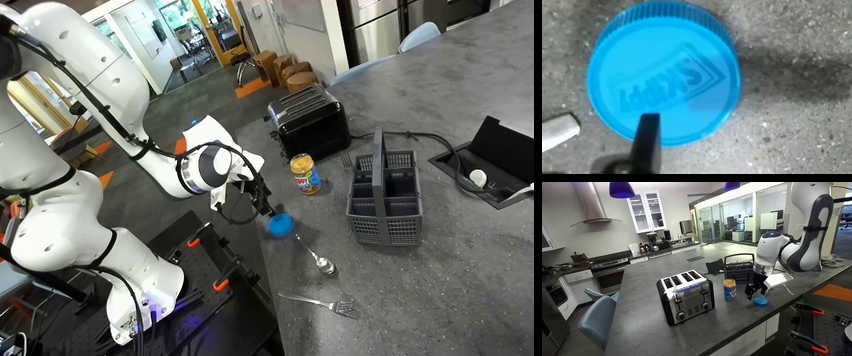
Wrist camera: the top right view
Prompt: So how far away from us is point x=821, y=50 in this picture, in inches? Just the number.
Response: 8.3

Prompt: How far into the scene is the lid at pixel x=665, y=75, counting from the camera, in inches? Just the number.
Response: 7.4

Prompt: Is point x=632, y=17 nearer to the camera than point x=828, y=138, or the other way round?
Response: point x=632, y=17

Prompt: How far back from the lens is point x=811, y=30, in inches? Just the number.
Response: 8.1

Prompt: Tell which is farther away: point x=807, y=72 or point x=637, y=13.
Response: point x=807, y=72

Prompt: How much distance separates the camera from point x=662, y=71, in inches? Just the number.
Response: 7.4

